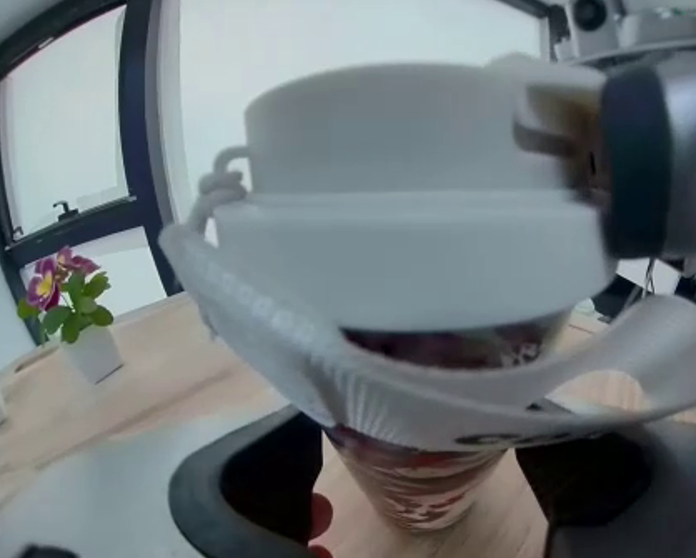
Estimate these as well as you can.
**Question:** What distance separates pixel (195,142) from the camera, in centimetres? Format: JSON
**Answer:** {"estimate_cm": 78.1}

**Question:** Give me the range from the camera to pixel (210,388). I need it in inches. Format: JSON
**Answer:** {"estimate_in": 9.2}

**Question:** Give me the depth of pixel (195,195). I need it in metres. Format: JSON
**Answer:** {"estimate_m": 0.847}

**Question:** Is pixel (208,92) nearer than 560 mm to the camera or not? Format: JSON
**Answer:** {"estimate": false}

